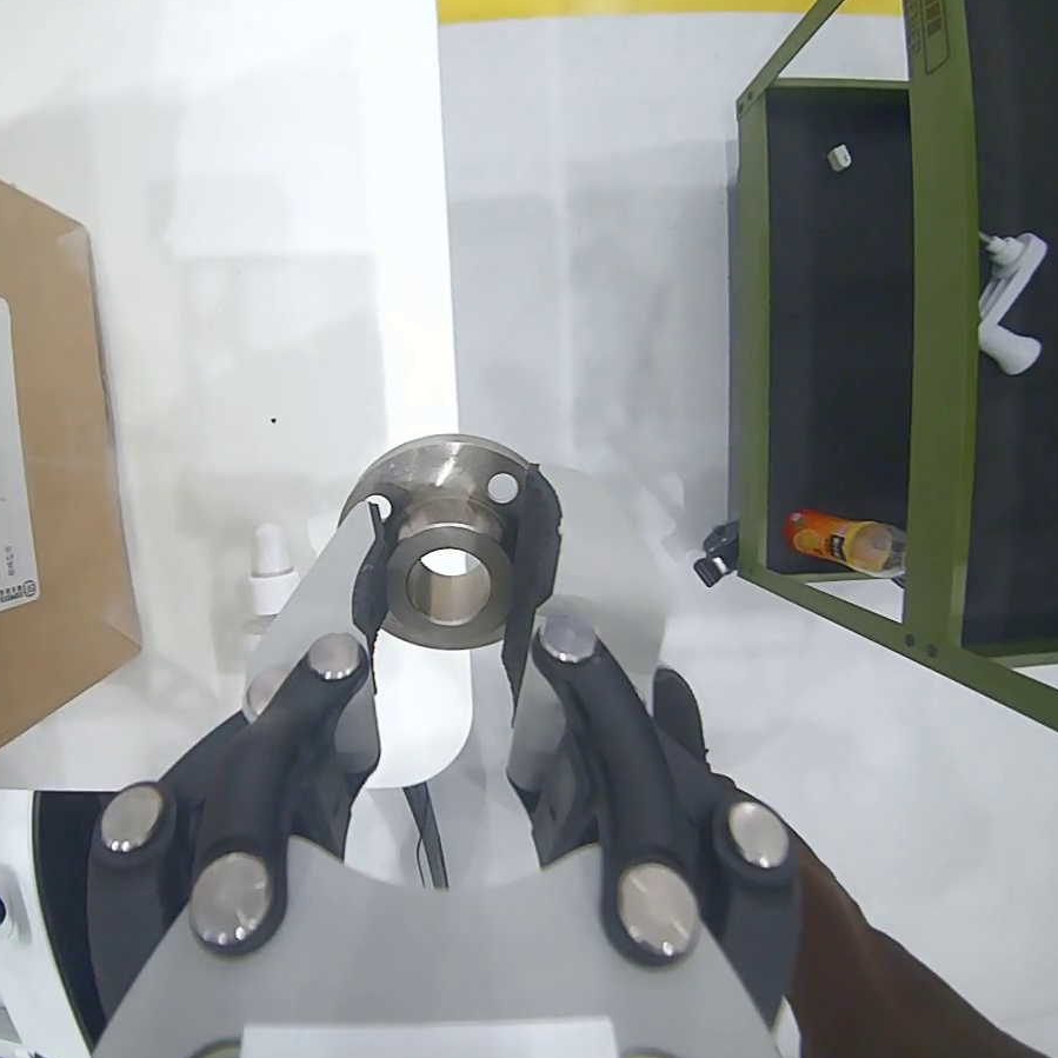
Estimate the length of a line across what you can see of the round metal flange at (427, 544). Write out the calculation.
Physical size ≈ 4.9 cm
Opposite edges: (417, 644), (440, 435)
Apparent size = sqrt((440 - 417)^2 + (644 - 435)^2) = 210 px
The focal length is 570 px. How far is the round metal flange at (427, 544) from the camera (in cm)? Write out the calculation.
Depth = focal length * physical size / apparent size = 570 * 4.9 / 210 = 13.3 cm
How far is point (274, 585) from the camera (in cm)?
28.3
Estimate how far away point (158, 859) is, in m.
0.064
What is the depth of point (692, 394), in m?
0.862
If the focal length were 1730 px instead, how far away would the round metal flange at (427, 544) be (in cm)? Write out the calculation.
Depth = focal length * physical size / apparent size = 1730 * 4.9 / 210 = 40.4 cm
